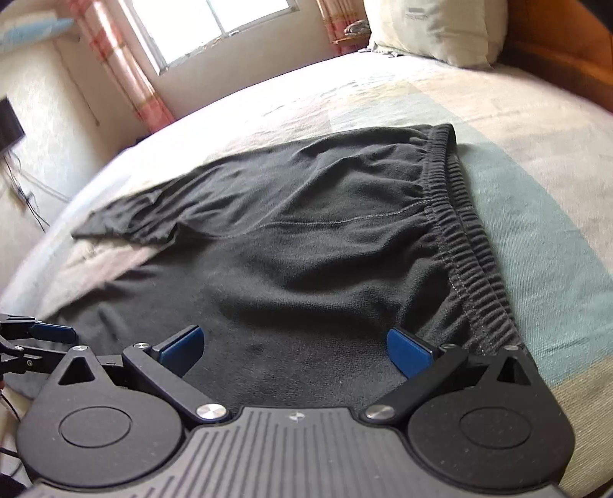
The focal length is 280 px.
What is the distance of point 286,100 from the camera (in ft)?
1.99

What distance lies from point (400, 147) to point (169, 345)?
26.0 centimetres

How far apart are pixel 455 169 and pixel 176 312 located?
0.26m

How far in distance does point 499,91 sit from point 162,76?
2731 mm

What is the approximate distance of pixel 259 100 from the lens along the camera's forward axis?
0.75 m

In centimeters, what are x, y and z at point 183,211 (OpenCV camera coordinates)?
(-14.8, -6.9, 35.1)

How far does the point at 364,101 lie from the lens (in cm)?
42.0

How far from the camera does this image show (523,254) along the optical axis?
13.4 centimetres

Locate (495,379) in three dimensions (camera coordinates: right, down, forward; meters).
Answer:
(0.056, 0.032, 0.061)

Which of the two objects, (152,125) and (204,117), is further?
(152,125)

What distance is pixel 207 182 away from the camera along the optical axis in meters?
0.39

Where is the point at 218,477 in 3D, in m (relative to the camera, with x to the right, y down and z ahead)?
(-0.013, 0.035, 0.036)

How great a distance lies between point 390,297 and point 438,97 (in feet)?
1.24

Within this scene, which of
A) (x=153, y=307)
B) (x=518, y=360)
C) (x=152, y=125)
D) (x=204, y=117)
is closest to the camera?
(x=518, y=360)

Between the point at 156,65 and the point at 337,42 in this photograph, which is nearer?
the point at 337,42

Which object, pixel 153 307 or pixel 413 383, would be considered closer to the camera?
pixel 413 383

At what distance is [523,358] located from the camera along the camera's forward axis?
6.8 centimetres

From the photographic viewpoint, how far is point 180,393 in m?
0.06

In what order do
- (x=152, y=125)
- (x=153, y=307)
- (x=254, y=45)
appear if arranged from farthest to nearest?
1. (x=152, y=125)
2. (x=254, y=45)
3. (x=153, y=307)

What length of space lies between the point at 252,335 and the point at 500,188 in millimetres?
215

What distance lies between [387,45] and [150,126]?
7.444 feet

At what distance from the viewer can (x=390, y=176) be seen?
23.0cm

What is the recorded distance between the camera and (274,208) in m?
0.26
